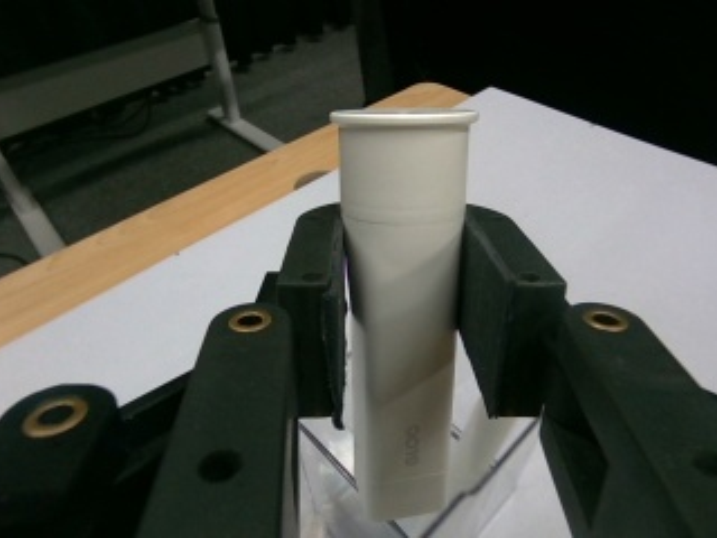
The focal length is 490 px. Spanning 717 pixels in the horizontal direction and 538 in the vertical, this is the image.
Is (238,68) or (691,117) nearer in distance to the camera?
(691,117)

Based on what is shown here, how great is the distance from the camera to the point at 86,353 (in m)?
0.314

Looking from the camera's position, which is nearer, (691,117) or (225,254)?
(225,254)

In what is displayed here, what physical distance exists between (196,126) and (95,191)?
467 millimetres

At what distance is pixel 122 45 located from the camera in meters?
1.462

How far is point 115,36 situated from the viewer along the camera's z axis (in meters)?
1.649

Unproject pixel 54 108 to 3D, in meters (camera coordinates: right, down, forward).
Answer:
(-0.893, -0.472, 1.429)

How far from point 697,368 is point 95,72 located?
1660mm

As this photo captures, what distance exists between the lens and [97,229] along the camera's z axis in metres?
1.387

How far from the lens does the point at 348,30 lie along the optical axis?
2.556m

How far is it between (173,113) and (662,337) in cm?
197.3

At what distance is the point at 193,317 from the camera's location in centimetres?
33.4

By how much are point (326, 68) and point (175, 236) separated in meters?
1.965

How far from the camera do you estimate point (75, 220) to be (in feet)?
4.668

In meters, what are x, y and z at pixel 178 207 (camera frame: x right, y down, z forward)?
(-0.165, -0.057, 0.446)

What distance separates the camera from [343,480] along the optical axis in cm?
15.4

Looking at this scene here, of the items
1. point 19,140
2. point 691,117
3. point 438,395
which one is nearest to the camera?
point 438,395
